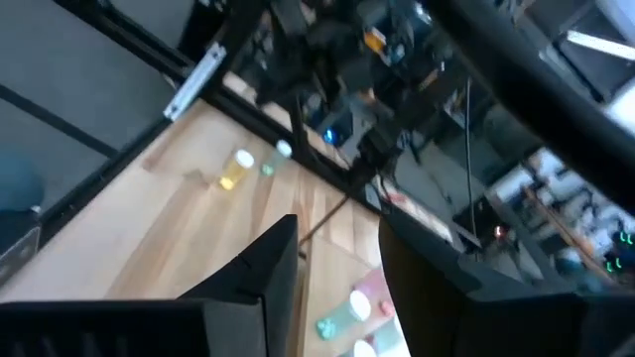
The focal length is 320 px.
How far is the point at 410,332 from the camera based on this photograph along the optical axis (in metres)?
0.09

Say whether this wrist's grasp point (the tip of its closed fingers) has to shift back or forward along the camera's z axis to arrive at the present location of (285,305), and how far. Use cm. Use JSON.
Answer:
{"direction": "back", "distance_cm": 3.2}

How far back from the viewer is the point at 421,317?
8.0cm

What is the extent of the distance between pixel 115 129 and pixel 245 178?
137.0cm

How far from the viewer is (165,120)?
0.49 m

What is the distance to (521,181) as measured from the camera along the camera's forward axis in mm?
3885

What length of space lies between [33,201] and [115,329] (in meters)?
0.31

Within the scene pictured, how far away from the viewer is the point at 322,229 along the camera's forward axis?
1.837 ft

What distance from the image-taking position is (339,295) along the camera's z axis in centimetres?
40.6

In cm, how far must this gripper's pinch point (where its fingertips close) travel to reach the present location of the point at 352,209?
57.3

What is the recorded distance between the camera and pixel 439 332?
7.2 centimetres

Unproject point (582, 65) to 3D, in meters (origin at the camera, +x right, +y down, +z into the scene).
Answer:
(3.805, -1.565, 4.542)

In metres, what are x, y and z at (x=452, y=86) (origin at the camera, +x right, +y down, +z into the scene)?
(0.247, -0.160, 0.577)

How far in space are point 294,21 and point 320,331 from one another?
33.5cm

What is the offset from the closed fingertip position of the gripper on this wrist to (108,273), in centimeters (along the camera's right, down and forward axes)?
(-20.0, 7.1, 18.5)

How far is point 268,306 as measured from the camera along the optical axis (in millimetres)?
60

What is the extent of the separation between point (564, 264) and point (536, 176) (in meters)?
1.25

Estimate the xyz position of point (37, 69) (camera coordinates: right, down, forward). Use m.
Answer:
(-1.319, -0.503, 1.516)

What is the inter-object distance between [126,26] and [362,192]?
0.55 m

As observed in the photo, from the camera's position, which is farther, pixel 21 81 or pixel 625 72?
pixel 625 72

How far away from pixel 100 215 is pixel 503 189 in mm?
4459

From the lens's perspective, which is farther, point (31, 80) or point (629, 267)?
point (629, 267)

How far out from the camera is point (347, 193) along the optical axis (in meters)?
0.69

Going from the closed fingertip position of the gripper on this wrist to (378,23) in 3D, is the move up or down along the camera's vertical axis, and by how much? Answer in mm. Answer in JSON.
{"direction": "up", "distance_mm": 207}

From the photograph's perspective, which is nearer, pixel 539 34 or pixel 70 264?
pixel 70 264

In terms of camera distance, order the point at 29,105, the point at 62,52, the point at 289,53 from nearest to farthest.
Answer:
the point at 289,53 < the point at 29,105 < the point at 62,52

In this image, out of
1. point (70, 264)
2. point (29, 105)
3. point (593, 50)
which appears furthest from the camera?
point (593, 50)
